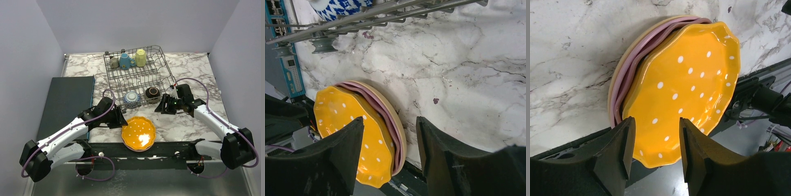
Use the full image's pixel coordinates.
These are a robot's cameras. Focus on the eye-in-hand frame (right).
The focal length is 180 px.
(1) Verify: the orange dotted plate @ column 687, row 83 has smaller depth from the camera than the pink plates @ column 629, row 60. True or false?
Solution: false
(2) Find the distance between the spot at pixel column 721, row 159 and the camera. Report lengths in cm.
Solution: 6.3 cm
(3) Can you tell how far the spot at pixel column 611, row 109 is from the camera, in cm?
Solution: 17.9 cm
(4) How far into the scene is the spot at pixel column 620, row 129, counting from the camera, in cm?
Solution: 11.2 cm
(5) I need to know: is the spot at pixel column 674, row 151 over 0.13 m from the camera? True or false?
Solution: true
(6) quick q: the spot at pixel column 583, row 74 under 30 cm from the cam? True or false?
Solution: true
